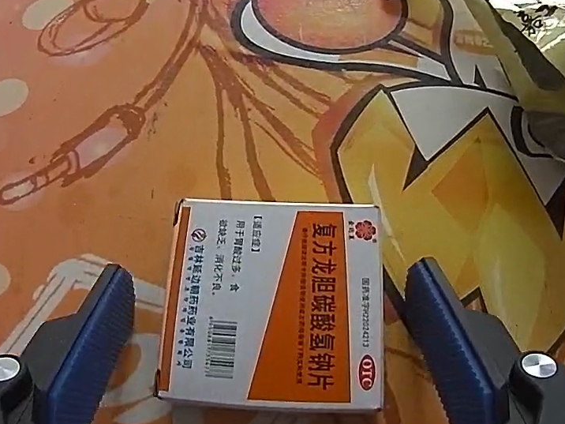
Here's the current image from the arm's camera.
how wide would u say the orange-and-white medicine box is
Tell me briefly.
I'd say 0.050 m.
